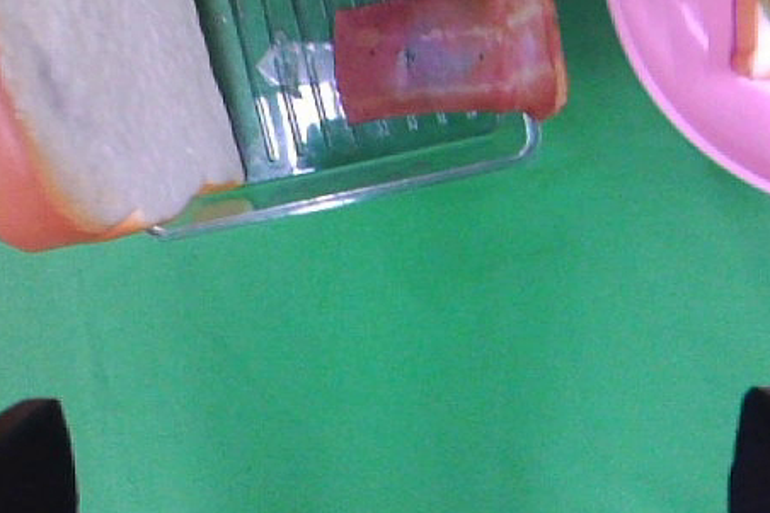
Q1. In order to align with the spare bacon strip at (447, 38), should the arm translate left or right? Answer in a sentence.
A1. For alignment with the spare bacon strip at (447, 38), the direction of travel is right.

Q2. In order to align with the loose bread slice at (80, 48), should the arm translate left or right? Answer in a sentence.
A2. For alignment with the loose bread slice at (80, 48), the direction of travel is left.

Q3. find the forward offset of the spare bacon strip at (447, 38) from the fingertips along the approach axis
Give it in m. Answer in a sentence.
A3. Projected onto the approach axis, the distance from the fingertips to the spare bacon strip at (447, 38) comes to 0.200 m.

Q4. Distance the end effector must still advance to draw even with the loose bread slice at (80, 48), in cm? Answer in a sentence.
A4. In the gripper's forward direction, the gap from the tips to the loose bread slice at (80, 48) measures 10.9 cm.

